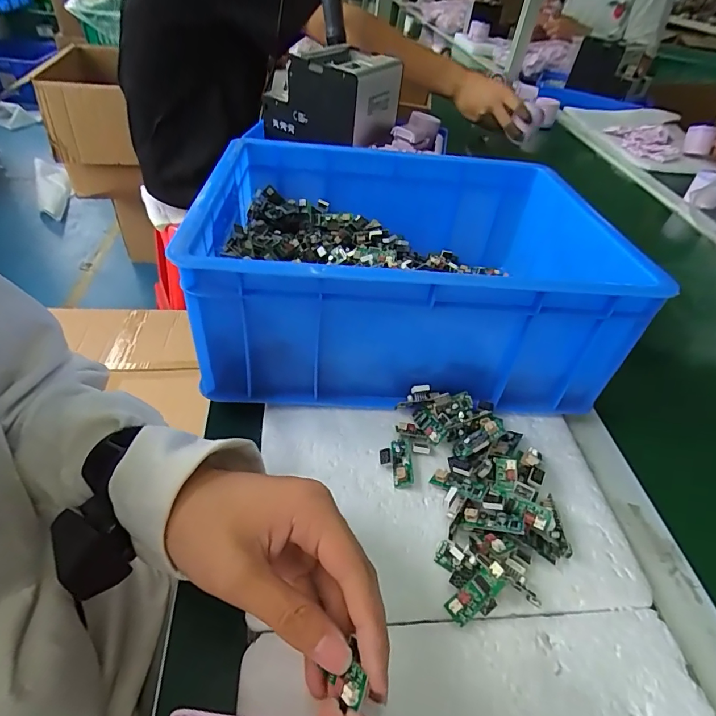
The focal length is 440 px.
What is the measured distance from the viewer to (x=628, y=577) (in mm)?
280

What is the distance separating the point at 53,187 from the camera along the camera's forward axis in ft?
5.99

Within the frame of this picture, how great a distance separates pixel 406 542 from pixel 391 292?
161 mm

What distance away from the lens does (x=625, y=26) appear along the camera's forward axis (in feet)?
4.95

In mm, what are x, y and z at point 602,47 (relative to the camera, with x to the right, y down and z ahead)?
(638, -811, 1146)

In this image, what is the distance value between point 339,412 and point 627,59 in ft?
4.43

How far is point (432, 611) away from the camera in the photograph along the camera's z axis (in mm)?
258

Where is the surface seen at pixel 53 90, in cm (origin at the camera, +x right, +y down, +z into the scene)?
(-76.0, -66.9, 109.5)

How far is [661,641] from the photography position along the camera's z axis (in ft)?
0.84

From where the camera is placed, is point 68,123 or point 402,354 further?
point 68,123

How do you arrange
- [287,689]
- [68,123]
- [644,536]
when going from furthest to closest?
[68,123]
[644,536]
[287,689]

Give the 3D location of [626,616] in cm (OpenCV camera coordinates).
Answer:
(16.2, 15.6, 26.4)

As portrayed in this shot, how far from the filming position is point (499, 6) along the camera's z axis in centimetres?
172.5

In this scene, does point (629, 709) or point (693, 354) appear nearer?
point (629, 709)

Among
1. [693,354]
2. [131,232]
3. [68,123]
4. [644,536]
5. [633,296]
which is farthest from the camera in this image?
[131,232]

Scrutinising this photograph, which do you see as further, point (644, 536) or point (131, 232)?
point (131, 232)

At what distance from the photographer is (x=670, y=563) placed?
302 millimetres

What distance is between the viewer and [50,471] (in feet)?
0.94

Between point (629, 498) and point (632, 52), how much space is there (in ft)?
4.43

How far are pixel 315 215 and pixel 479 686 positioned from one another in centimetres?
41.6

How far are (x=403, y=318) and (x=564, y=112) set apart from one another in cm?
114.6

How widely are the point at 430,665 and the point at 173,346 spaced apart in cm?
86.9

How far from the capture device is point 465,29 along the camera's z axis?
5.668 feet
